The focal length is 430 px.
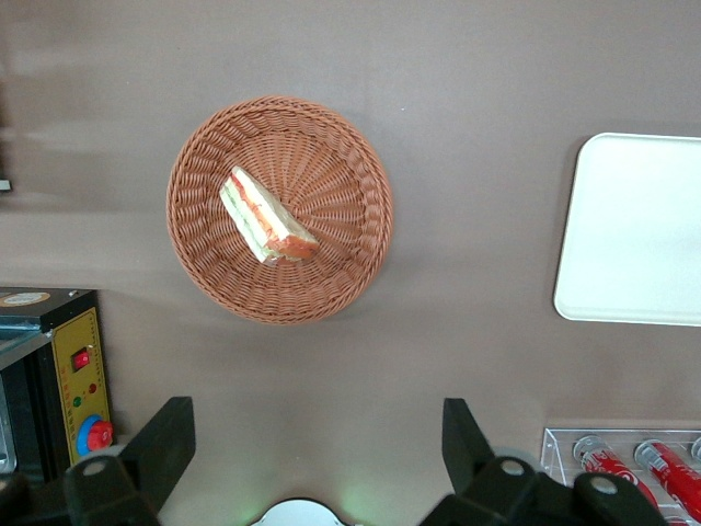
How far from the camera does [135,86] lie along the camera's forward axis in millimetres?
562

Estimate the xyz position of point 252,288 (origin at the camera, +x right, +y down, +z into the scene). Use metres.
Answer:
(-0.143, 0.028, 0.603)

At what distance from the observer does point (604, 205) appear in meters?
0.588

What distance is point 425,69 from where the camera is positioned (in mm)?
553

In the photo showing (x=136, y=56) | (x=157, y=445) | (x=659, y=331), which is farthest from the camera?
(x=659, y=331)

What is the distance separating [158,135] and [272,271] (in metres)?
0.241

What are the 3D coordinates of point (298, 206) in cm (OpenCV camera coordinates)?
(-7.5, -8.5, 58.3)

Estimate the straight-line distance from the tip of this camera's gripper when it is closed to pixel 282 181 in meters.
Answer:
0.447

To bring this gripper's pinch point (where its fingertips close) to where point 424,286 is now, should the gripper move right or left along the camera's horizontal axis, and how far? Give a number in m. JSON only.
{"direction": "right", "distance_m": 0.116}

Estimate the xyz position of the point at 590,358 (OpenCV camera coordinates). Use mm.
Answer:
(364, 138, 648)

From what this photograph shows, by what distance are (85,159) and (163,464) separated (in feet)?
1.957

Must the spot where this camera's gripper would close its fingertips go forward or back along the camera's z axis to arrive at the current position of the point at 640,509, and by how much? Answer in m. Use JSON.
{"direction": "back", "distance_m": 0.074}

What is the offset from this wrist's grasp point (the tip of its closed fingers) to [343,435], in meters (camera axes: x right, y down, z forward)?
(-0.004, 0.217, 0.522)

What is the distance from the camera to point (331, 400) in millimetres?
671

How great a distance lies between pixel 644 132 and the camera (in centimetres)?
56.7

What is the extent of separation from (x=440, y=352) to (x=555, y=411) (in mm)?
213

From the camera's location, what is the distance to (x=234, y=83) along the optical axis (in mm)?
560

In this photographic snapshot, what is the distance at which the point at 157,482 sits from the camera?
0.121 meters

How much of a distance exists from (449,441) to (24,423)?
0.624 m

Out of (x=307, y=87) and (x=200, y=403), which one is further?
(x=200, y=403)

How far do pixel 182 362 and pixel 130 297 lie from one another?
125mm

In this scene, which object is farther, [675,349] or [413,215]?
[675,349]

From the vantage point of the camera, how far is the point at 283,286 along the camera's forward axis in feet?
1.994

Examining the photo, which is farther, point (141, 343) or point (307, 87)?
point (141, 343)

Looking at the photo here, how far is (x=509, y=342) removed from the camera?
0.643m

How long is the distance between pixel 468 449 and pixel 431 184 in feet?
1.664

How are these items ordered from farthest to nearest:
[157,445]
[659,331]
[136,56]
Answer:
[659,331]
[136,56]
[157,445]
